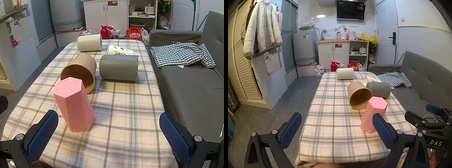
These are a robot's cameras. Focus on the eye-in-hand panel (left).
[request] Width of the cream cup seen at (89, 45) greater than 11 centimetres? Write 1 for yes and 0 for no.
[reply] 0
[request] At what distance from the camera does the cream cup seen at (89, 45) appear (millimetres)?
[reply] ~491 millimetres
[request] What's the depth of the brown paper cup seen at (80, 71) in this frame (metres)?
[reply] ~0.366 metres
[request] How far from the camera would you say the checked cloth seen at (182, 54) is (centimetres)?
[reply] ~80.1 centimetres
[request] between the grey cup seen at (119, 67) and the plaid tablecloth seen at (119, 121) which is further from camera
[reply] The grey cup
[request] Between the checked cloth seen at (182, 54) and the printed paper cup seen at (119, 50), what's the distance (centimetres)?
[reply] ~68.4 centimetres
